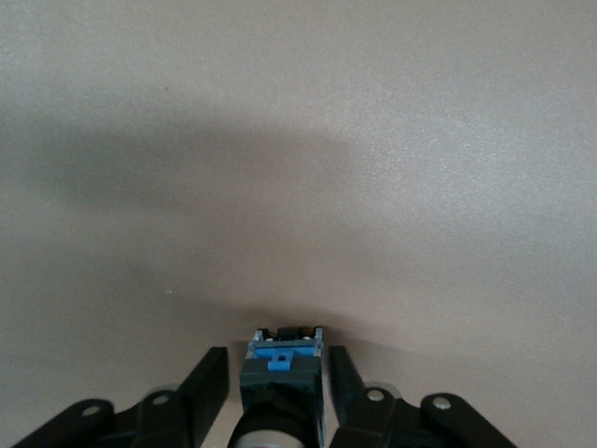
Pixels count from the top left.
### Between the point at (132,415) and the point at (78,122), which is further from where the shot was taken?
The point at (78,122).

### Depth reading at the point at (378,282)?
Roughly 15.9cm.

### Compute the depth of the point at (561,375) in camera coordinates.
Roughly 17.0cm.

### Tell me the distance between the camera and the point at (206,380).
Roughly 13.7cm.

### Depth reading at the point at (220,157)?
Roughly 14.6cm.

